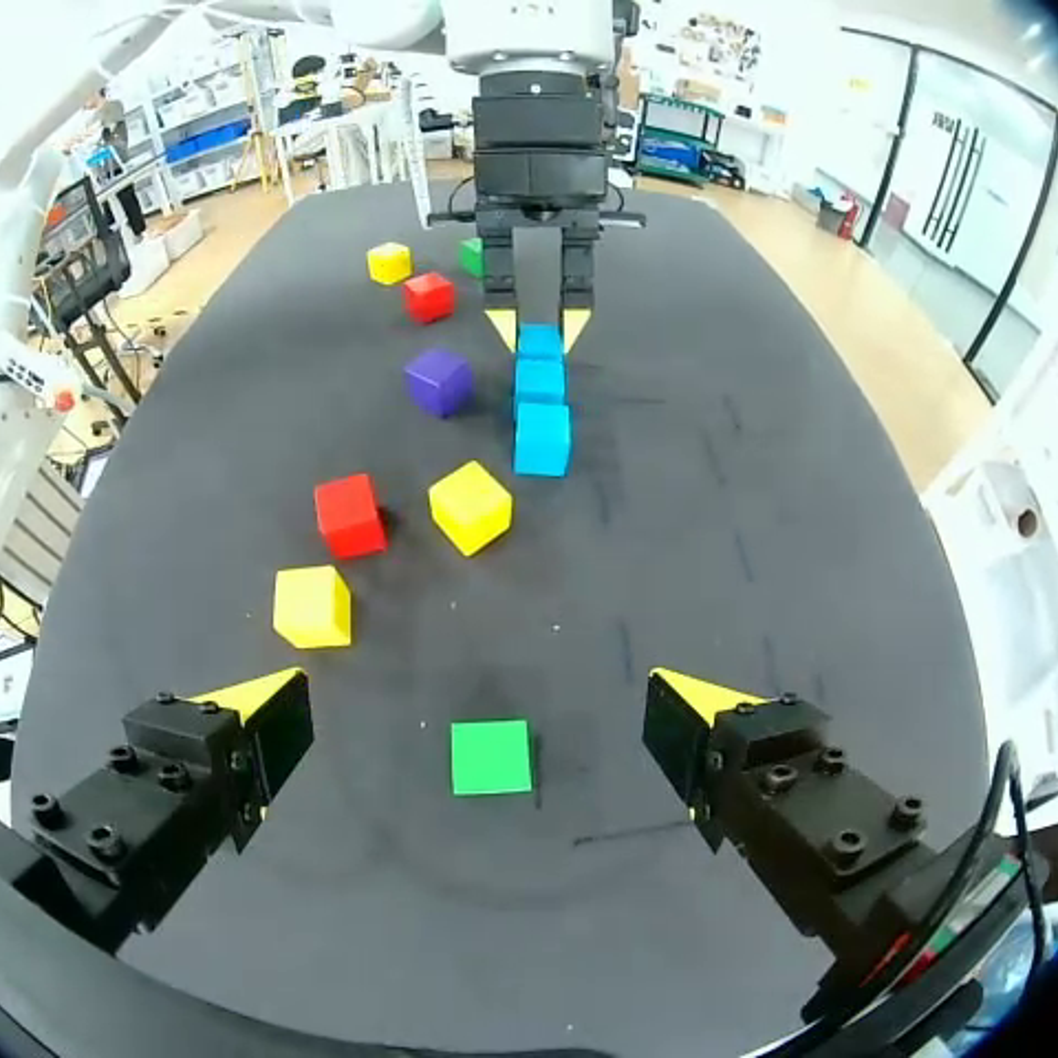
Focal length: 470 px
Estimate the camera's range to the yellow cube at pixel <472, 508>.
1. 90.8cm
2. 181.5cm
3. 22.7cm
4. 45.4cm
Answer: 3
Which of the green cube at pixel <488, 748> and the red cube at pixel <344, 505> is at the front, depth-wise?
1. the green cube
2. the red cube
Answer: 1
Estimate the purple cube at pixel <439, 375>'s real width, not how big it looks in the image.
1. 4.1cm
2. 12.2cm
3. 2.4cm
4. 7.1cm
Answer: 1
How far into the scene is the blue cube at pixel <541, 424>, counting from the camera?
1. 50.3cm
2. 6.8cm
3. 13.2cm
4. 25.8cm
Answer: 4
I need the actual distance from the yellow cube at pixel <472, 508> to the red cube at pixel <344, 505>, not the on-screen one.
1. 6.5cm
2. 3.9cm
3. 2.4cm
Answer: 1
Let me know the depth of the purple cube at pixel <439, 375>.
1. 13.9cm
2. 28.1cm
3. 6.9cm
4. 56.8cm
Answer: 2
